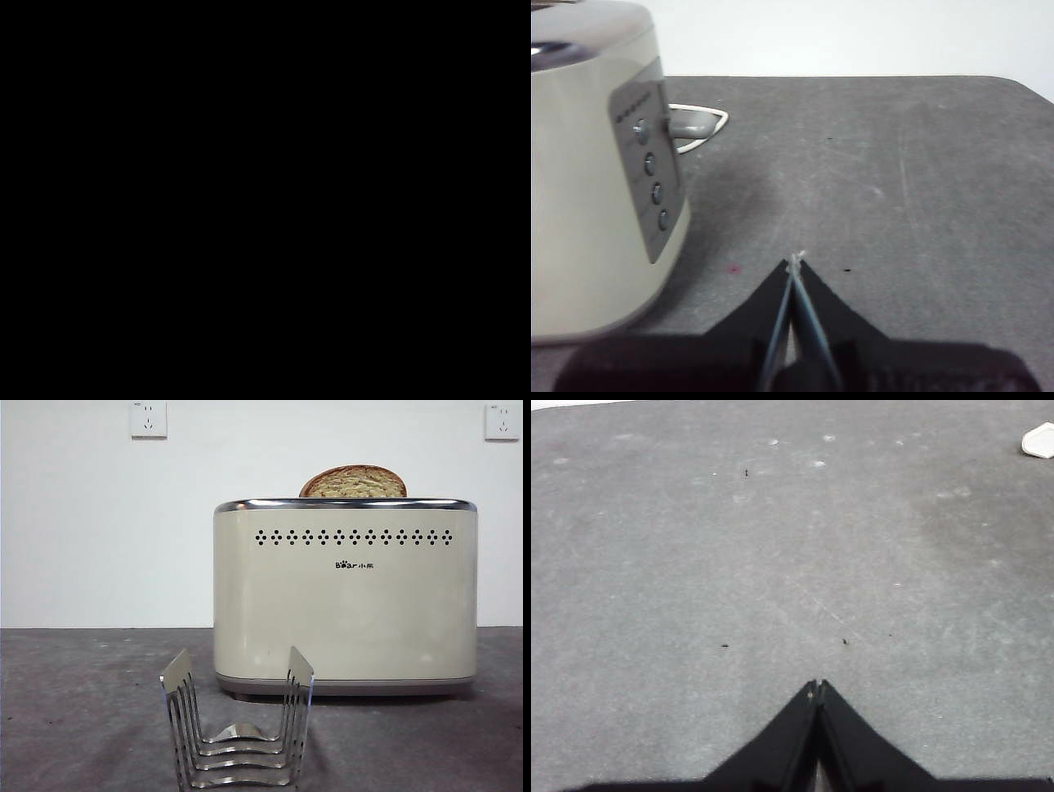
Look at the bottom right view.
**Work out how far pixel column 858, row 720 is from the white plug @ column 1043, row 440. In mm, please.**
449 mm.

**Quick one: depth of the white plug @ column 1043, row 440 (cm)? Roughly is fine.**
44 cm.

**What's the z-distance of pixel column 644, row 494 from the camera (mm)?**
432 mm.

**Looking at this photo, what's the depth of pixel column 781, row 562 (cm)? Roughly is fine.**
33 cm.

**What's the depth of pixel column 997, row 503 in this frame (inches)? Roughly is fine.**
15 in.

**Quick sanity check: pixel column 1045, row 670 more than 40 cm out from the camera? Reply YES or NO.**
NO.

